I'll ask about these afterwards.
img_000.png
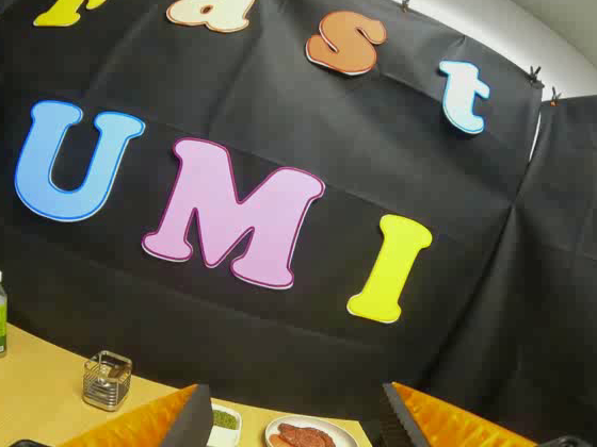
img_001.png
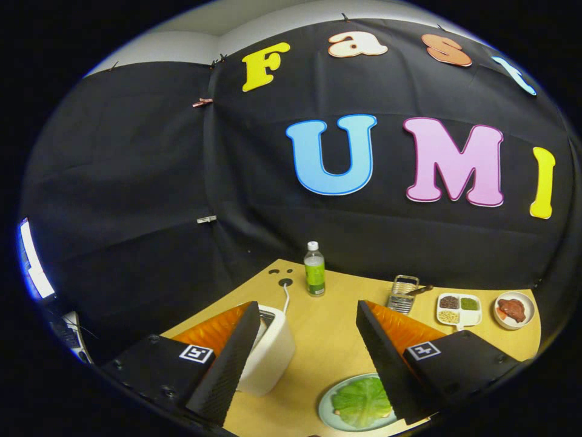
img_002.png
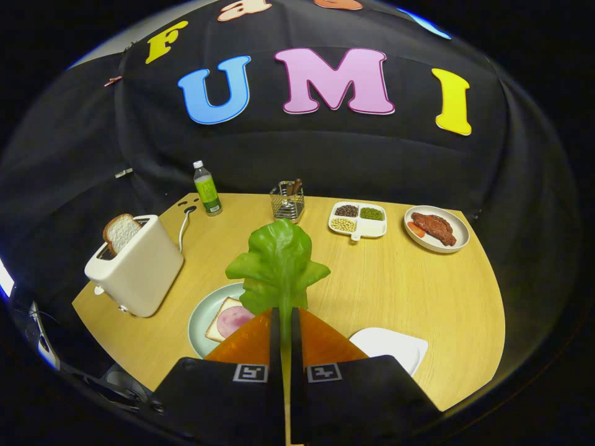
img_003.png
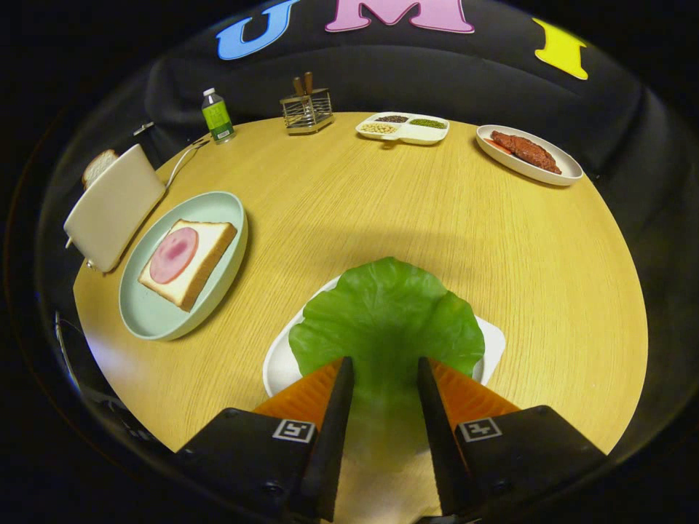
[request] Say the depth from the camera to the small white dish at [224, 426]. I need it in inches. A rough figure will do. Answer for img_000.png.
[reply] 22
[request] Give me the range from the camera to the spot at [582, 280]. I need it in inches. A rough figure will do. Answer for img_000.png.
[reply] 26
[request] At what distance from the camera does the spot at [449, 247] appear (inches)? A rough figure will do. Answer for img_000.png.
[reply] 35
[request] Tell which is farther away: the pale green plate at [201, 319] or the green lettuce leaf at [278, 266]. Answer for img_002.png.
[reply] pale green plate
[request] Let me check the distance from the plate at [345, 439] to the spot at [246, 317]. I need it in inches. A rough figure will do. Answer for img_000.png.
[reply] 15
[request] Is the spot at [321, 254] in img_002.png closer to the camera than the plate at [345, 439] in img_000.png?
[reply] Yes.
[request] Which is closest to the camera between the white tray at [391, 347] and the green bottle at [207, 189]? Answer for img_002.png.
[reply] white tray
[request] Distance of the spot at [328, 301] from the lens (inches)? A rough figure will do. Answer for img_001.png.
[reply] 22
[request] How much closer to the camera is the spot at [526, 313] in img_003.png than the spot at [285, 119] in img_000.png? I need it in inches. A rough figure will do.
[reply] 25
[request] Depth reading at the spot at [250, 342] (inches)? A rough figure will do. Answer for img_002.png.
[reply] 3
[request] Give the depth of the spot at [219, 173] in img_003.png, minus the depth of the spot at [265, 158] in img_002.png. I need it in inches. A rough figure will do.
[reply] -12
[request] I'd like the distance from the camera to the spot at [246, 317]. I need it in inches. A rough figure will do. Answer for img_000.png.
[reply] 30
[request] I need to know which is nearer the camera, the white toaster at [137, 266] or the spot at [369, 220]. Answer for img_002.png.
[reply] white toaster at [137, 266]
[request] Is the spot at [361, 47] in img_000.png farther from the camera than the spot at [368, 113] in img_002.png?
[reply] Yes.
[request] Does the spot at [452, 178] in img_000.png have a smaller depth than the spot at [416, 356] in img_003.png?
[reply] No.
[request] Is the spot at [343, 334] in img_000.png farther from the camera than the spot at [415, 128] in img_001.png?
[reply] Yes.
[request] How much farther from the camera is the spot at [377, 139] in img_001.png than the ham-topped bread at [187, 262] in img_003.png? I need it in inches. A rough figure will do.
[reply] 13
